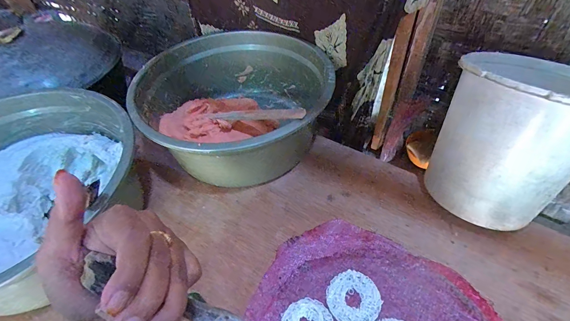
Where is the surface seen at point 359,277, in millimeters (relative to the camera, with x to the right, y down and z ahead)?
(121, 191, 475)

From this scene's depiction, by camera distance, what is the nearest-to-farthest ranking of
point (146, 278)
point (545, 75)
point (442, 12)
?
1. point (146, 278)
2. point (545, 75)
3. point (442, 12)

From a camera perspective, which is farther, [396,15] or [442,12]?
[442,12]

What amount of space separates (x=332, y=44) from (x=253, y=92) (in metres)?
0.29

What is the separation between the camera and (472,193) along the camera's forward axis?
495mm

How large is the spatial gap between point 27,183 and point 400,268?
695 millimetres

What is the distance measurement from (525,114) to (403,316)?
1.107 feet

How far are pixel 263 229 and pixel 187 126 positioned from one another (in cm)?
27.1

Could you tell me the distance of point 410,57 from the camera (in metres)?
0.58

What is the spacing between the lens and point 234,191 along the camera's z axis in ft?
2.06

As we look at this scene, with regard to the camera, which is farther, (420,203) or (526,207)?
(420,203)

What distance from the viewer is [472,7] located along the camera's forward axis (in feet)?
1.76

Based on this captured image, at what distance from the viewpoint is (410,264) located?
488mm

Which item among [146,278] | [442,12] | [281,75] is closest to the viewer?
[146,278]

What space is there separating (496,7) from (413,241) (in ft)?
1.46

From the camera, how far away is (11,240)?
459mm

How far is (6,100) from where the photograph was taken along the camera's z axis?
542 millimetres

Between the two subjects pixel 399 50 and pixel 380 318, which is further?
pixel 399 50

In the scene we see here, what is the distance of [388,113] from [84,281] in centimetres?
65.4

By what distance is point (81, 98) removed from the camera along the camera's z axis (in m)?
0.60

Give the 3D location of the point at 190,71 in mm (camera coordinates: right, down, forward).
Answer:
(-245, -230, 754)

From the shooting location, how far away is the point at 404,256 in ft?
1.64

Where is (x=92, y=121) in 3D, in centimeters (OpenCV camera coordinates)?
(-40.7, -8.2, 61.6)
